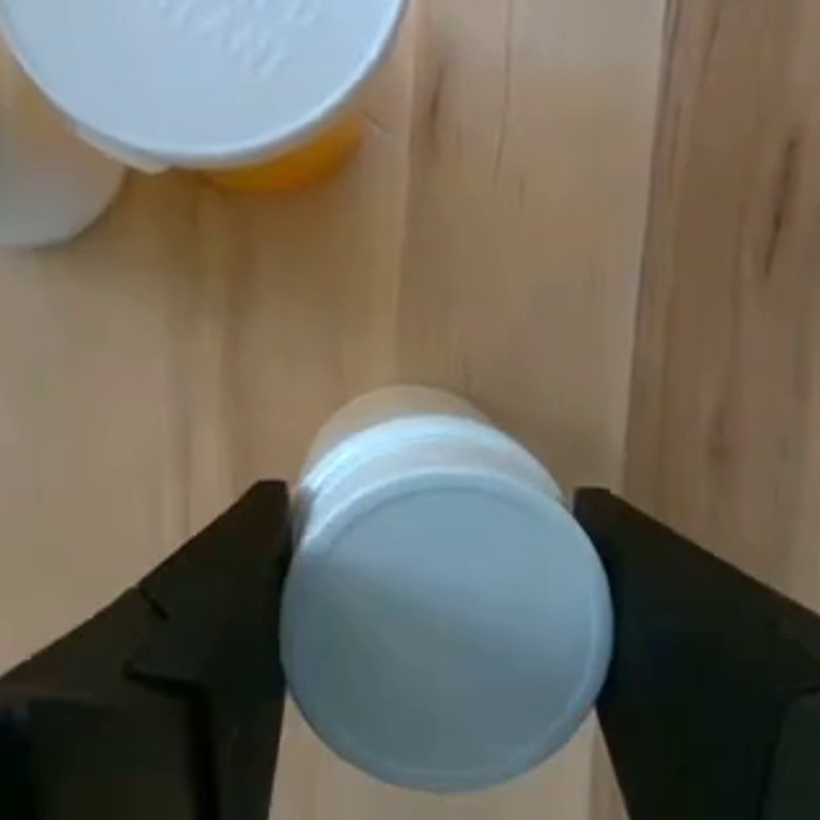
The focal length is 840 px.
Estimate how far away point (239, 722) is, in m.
0.075
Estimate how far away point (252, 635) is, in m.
0.077
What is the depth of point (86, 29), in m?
0.085
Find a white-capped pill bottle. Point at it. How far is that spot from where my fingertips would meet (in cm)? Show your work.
Where the fingertips would meet: at (445, 533), depth: about 11.0 cm
White-capped pill bottle: at (438, 614), depth: about 8.8 cm
Forward = object depth - fingertip depth = 8.8 - 11.0 = -2.2 cm
Right of the fingertips: about -0.3 cm
Down from the fingertips: about 0.5 cm
Distance = sqrt(forward^2 + right^2 + down^2) = sqrt((-2.2)^2 + (-0.3)^2 + 0.5^2) = 2.3 cm
